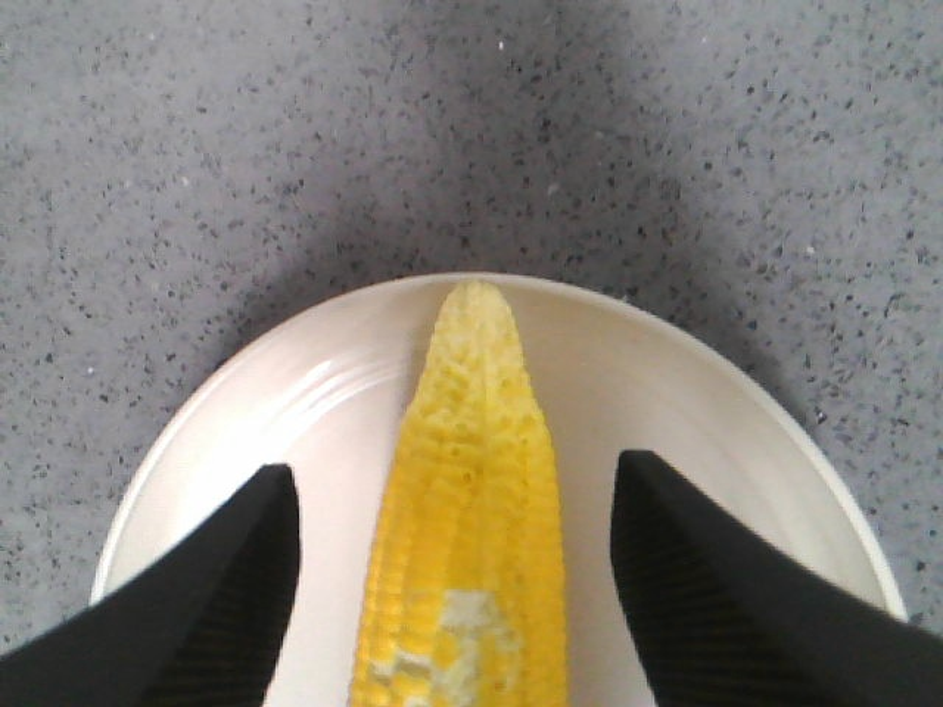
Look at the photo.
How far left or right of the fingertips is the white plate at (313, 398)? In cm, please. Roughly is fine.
Left by 4 cm
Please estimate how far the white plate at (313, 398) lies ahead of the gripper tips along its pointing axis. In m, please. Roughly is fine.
About 0.06 m
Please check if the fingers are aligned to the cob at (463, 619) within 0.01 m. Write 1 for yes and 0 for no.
0
